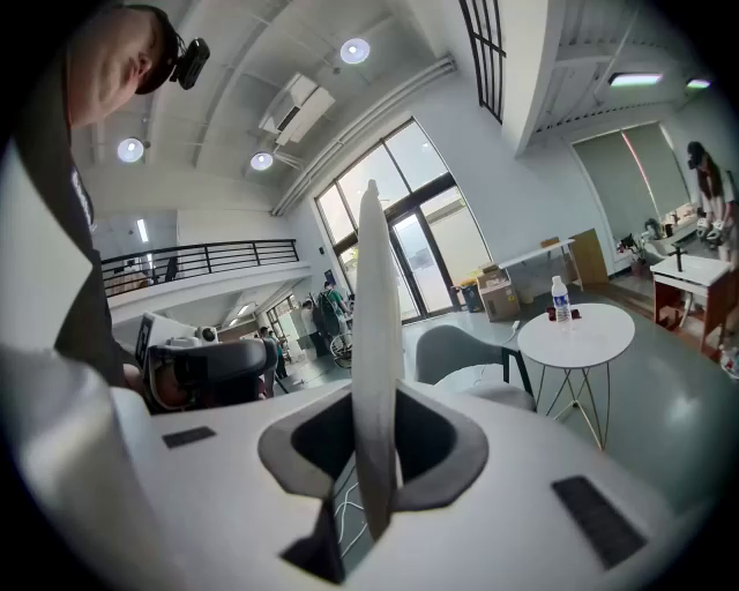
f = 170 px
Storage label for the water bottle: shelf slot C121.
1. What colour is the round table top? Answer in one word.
White
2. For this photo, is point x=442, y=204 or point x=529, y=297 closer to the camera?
Point x=529, y=297, it seems.
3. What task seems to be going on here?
A person wearing a head-mounted camera seems to be working with a gripper device in a large indoor workspace.
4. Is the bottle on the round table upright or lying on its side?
Standing upright
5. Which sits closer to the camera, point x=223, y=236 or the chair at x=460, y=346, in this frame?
Looks like the chair at x=460, y=346.
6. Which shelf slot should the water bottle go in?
The water bottle should go in shelf slot C121.
